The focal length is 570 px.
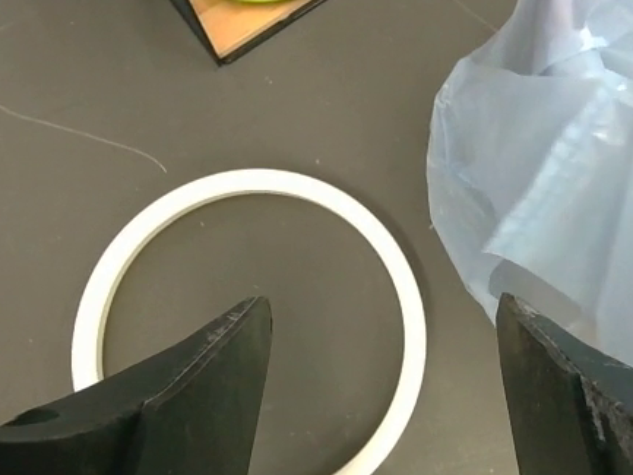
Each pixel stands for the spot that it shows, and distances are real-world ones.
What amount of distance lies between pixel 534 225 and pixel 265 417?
0.983 ft

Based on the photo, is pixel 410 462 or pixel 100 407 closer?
pixel 100 407

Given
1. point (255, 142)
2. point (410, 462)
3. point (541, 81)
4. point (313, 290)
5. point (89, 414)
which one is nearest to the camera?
point (89, 414)

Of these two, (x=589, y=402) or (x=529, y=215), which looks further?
(x=529, y=215)

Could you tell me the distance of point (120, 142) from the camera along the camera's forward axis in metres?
0.498

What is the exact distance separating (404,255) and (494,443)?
0.153 m

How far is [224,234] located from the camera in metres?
0.464

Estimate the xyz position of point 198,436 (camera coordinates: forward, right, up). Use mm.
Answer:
(97, -20, -33)

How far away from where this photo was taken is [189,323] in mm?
451

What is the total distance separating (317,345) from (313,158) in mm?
151

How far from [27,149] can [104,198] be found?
85 mm

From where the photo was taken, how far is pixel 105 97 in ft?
1.677

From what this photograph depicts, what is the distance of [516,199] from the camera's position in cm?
18.3

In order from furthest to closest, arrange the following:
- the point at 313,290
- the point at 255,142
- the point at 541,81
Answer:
the point at 255,142 > the point at 313,290 > the point at 541,81

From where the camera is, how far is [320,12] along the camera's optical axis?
504 millimetres

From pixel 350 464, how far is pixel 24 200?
1.115 ft

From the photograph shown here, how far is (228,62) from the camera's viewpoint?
0.502 m

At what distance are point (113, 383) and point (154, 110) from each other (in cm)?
44.0

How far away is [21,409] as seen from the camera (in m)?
0.454

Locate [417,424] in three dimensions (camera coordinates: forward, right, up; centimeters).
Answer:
(41.0, 7.4, -13.6)

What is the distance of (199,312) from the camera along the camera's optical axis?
1.484 feet

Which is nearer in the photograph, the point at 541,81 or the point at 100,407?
the point at 100,407

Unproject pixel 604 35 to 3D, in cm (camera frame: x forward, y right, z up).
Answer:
(18.2, 9.7, 6.8)
